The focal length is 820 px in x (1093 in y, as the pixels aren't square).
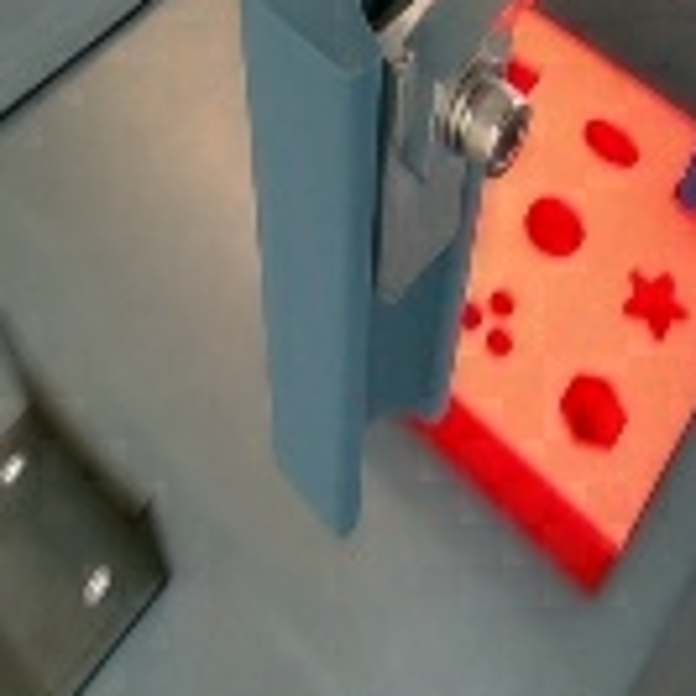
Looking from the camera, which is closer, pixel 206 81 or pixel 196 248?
pixel 196 248

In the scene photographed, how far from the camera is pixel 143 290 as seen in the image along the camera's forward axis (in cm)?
52.1

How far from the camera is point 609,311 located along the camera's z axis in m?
0.47

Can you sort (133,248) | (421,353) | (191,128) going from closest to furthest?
(421,353)
(133,248)
(191,128)

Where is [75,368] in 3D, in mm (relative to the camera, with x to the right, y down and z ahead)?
(-167, 10, 495)

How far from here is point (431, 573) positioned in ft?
1.48

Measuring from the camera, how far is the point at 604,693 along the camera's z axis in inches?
16.83

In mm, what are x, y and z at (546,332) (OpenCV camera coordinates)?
(111, -7, 461)

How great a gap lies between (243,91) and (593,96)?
0.25m

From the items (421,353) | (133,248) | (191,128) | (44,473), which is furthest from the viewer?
(191,128)

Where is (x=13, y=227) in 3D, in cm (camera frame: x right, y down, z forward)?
(-22.4, -6.1, 53.9)

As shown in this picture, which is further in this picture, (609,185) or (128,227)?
(128,227)

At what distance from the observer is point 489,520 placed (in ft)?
1.53

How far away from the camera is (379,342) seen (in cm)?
17.5

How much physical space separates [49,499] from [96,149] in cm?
20.8

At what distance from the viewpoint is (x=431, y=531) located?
1.514ft

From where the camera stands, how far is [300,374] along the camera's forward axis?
165 mm

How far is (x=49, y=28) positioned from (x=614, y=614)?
1.593 feet

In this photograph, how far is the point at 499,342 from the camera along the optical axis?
463mm

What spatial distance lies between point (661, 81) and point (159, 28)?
0.37m

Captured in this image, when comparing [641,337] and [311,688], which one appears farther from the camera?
[641,337]

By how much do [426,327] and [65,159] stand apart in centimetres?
45.4

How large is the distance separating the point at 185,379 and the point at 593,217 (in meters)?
0.26
